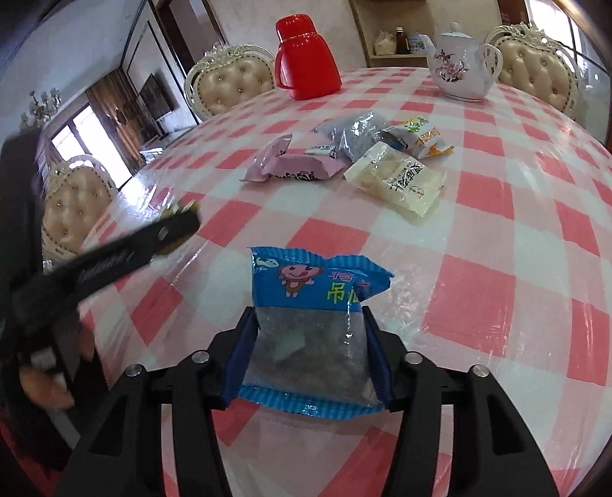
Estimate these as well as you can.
**Depth estimate for the point at (363, 141), please. [centimetres] Tell me briefly.**
Looks like 22.2 cm.

**does the camera sit more than 20 cm from the blue snack bag at (311, 325)
(Y/N)**
N

**Find the distance between the point at (461, 200) and the blue snack bag at (311, 325). [centimetres] Tell me briefly.**
Close to 16.2 cm.

**please estimate depth for the small green-orange packet at (420, 133)
[centimetres] Tell me briefly.**
Looks like 19.5 cm.

